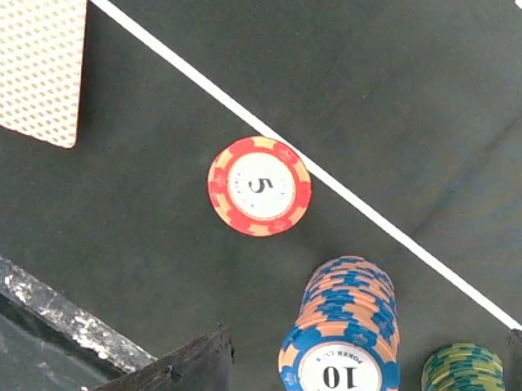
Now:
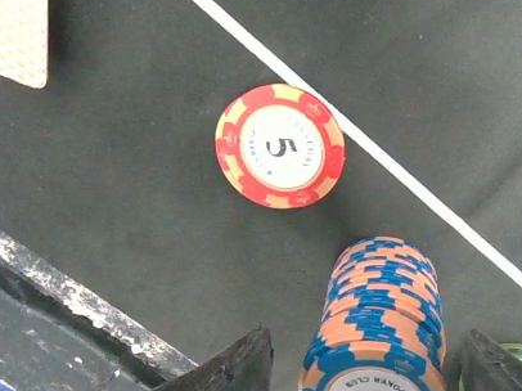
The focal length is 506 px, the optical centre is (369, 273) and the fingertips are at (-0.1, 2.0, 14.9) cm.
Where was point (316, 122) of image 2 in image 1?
[288, 164]
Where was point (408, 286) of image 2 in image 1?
[365, 287]
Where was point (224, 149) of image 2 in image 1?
[215, 189]
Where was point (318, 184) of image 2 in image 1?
[291, 213]
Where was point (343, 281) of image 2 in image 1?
[314, 288]
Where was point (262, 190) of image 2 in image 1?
[247, 221]
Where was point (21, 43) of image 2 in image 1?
[56, 114]
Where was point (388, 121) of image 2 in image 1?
[345, 162]
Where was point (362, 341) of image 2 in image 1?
[327, 322]
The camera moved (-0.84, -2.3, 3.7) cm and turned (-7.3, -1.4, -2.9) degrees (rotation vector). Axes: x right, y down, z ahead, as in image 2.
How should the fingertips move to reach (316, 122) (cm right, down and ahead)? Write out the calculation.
Match in image 1: (288, 164)
Lens distortion: small
Without the rotation = (288, 164) rotated by (7.3, 1.4, 2.9) degrees = (305, 91)
Shift in y = 91 - 122 = -31 px
Pixels from centre = 91 - 273 = -182 px
Depth = (focal length · move down - pixels from centre · move ahead) / shift = (506 · (-2.3) - (-182) · 3.7) / (-31) = (-1163.8 - (-673.4)) / (-31) = -490.4 / (-31) = 15.8 cm
Right of the camera = (x - centre x) · depth / focal length = (316 - 369) · 15.8 / 506 = -1.7 cm
Down from the camera = (y - centre y) · depth / focal length = (122 - 273) · 15.8 / 506 = -4.7 cm
From the fingertips = (right, down, depth) - fingertips = (-1.7, -4.7, 15.8) - (-0.1, 2.0, 14.9) = (-1.6, -6.7, 0.9) cm
Would closing now pinch that exact spot? no
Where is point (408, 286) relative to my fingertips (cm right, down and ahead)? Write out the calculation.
Match in image 1: (365, 287)
Lens distortion: small
Without the rotation = (365, 287) rotated by (7.3, 1.4, 2.9) degrees = (378, 222)
Shift in y = 222 - 286 = -64 px
Pixels from centre = 222 - 273 = -51 px
Depth = (focal length · move down - pixels from centre · move ahead) / shift = (506 · (-2.3) - (-51) · 3.7) / (-64) = (-1163.8 - (-188.7)) / (-64) = -975.1 / (-64) = 15.2 cm
Right of the camera = (x - centre x) · depth / focal length = (408 - 369) · 15.2 / 506 = 1.2 cm
Down from the camera = (y - centre y) · depth / focal length = (286 - 273) · 15.2 / 506 = 0.4 cm
From the fingertips = (right, down, depth) - fingertips = (1.2, 0.4, 15.2) - (-0.1, 2.0, 14.9) = (1.3, -1.6, 0.3) cm
Would closing now pinch that exact spot? maybe
